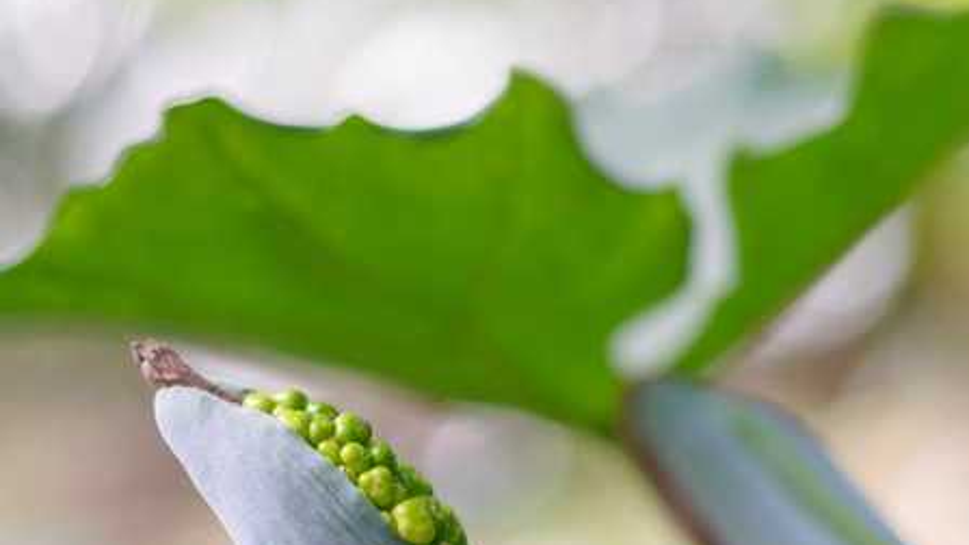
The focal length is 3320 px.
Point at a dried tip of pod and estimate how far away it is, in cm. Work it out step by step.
Location: (174, 370)
Opposite edges: (130, 349), (239, 401)
Span in the image = √((239 − 130)² + (401 − 349)²) = 121 px
True span ≈ 1.3 cm
Depth = focal length × true span / span in the image = 3320 × 1.3 / 121 = 35.7 cm
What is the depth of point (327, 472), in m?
0.349
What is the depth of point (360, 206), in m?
0.462
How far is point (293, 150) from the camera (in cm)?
44.9
